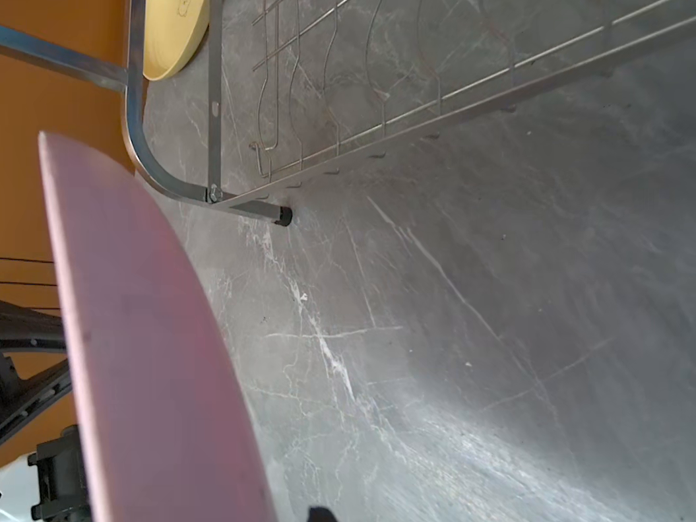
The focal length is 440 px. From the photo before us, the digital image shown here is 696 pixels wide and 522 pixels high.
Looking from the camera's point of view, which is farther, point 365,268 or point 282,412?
point 282,412

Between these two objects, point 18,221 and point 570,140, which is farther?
point 18,221

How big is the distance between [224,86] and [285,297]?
0.241 m

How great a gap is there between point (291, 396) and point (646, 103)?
27.3 centimetres

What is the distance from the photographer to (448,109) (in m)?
0.305

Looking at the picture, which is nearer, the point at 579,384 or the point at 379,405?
the point at 579,384

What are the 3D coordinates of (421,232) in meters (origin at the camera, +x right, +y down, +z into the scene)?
(0.042, -0.017, 0.310)

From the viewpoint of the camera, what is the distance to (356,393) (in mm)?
330

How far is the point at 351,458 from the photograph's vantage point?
0.328 meters

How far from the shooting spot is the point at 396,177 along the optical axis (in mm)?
325

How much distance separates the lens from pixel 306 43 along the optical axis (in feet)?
1.296

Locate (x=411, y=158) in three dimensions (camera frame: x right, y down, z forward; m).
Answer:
(0.037, -0.063, 0.319)

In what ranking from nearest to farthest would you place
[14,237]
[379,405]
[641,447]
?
[641,447] < [379,405] < [14,237]

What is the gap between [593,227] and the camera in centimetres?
25.5

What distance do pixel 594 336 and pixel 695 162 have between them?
78 mm

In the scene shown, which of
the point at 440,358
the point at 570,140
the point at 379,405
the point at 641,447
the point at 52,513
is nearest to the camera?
the point at 641,447

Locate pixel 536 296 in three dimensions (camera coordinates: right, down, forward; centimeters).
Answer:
(9.1, 1.8, 26.6)

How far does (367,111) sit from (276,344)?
191 mm

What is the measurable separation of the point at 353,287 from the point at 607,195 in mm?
152

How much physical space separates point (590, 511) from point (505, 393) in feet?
0.188

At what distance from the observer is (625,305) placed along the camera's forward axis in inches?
9.61

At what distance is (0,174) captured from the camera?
1.752ft

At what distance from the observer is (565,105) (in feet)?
0.875
